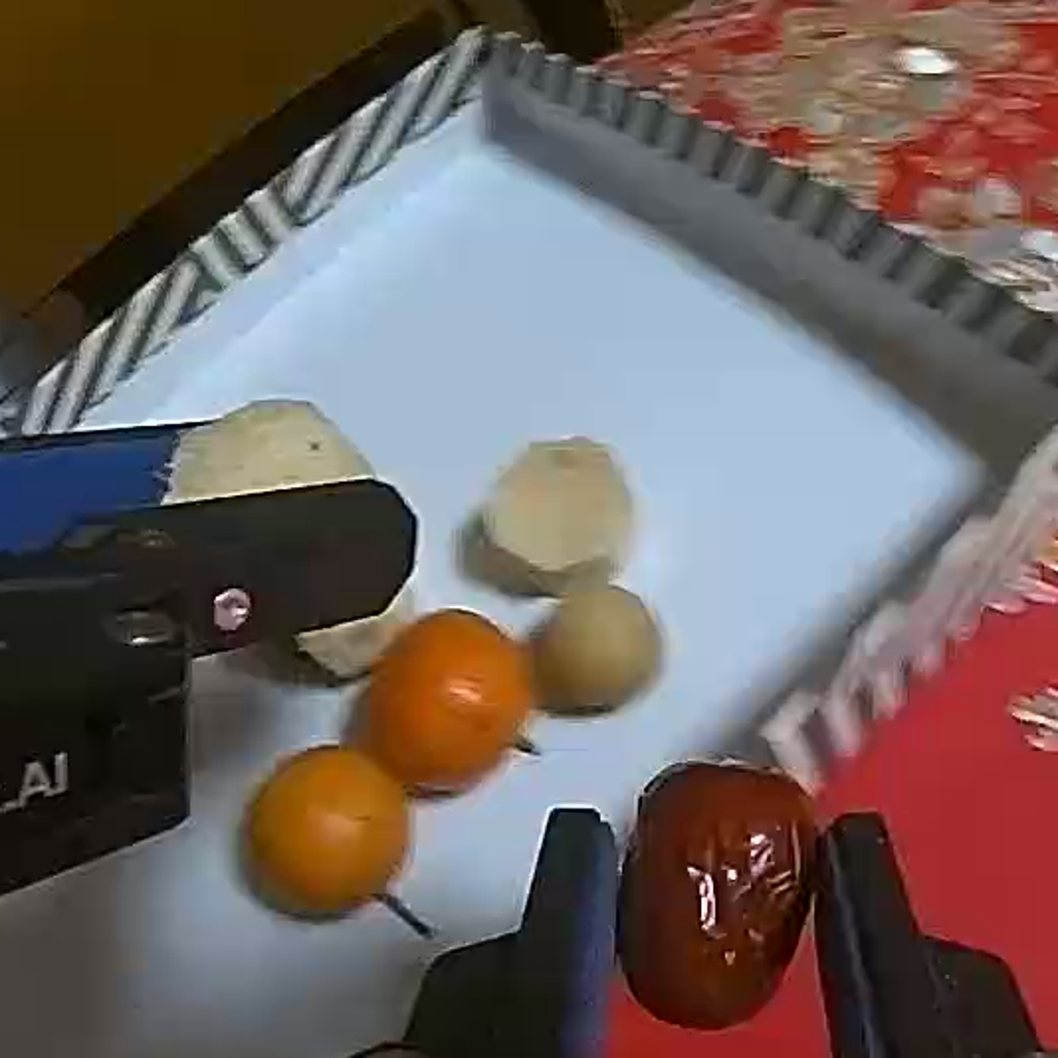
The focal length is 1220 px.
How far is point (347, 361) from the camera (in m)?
0.32
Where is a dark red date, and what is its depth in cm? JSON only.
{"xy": [720, 894], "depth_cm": 11.4}
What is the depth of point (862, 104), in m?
0.33
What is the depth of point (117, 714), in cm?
9.3
